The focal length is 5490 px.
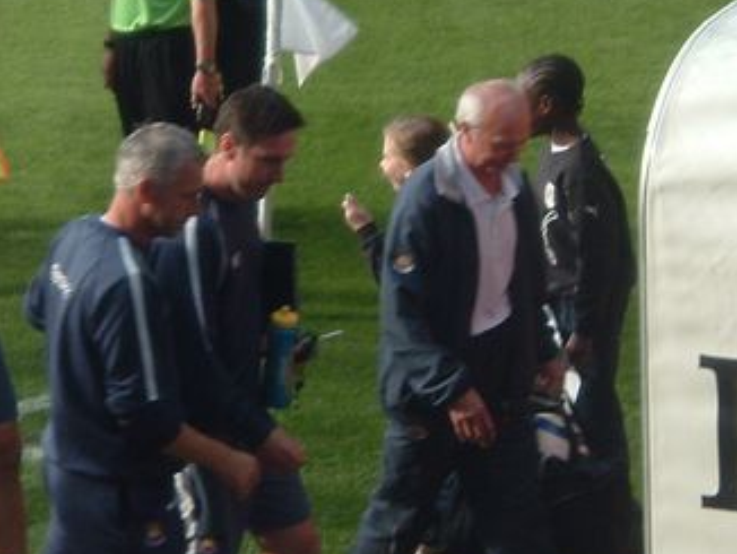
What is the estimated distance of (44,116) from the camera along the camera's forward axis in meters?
28.0

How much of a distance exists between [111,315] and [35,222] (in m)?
10.9

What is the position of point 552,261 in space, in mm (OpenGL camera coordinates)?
(610, 53, -18205)

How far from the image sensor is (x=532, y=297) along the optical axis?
16294 mm

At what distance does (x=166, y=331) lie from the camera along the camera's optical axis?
1413cm

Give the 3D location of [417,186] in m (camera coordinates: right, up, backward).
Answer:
(0.14, 0.26, -15.94)

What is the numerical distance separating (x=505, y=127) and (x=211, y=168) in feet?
2.84

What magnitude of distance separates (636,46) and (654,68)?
2.76ft

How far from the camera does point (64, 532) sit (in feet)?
47.5

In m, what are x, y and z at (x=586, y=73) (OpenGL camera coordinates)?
(1.12, 1.05, -28.25)

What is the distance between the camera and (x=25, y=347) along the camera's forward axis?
22048mm

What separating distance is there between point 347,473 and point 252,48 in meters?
4.78

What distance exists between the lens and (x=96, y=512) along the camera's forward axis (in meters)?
14.3

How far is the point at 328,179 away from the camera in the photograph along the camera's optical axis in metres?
25.8

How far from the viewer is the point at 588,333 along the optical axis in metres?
18.1

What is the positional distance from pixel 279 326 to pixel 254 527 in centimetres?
127

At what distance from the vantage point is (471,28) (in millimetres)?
30337

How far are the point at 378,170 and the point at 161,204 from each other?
11.5m
